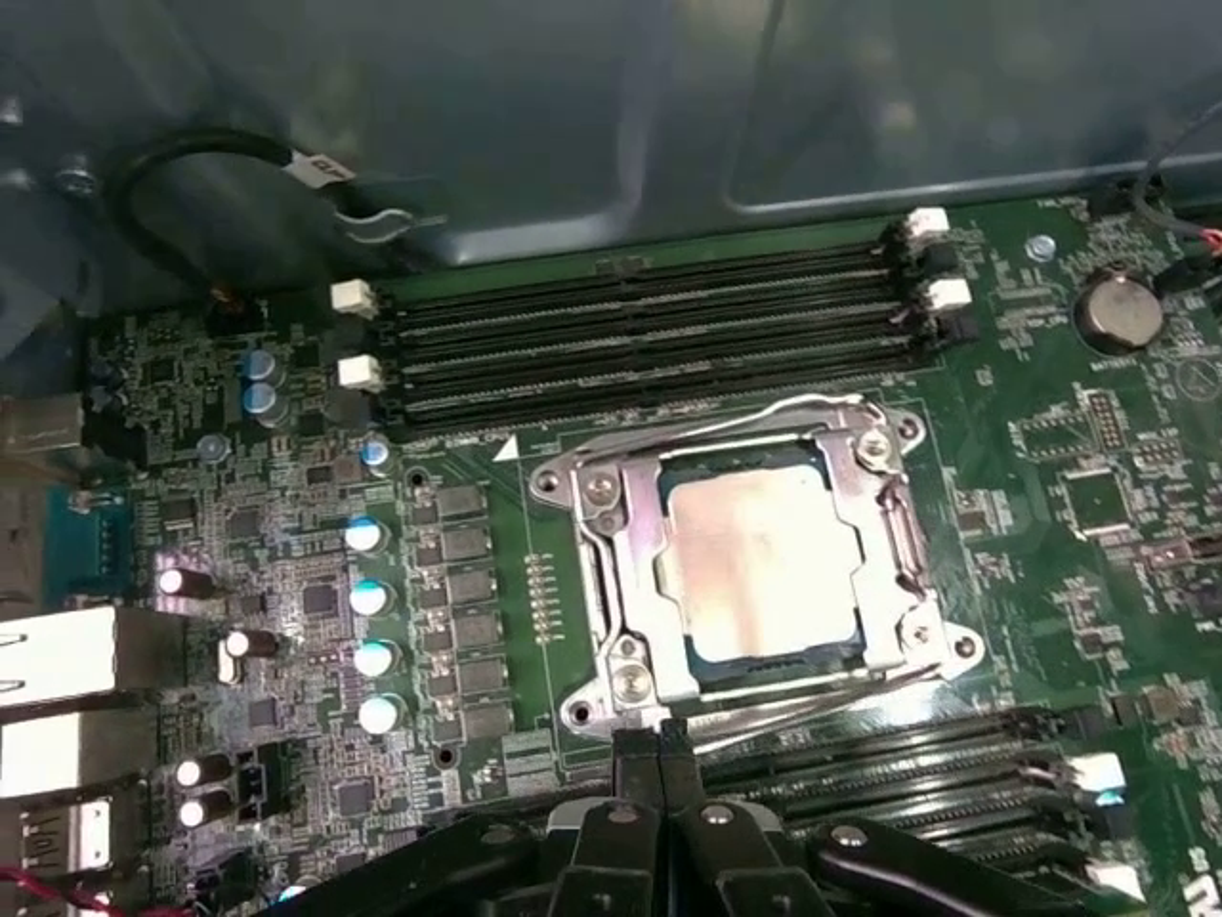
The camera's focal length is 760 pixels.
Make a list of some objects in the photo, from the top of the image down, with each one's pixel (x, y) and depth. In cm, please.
- black cable: [119, 188]; 14.7 cm
- black cable: [1142, 207]; 20.0 cm
- black RAM slot: [854, 255]; 20.5 cm
- black RAM slot: [558, 316]; 19.9 cm
- black RAM slot: [419, 344]; 19.4 cm
- black RAM slot: [535, 371]; 19.4 cm
- silver coin cell battery: [262, 402]; 18.5 cm
- black RAM slot: [489, 409]; 19.1 cm
- blue white capacitor: [375, 455]; 18.2 cm
- blue white capacitor: [365, 533]; 17.7 cm
- green motherboard: [392, 600]; 17.9 cm
- black RAM slot: [1033, 723]; 17.1 cm
- black RAM slot: [852, 776]; 17.3 cm

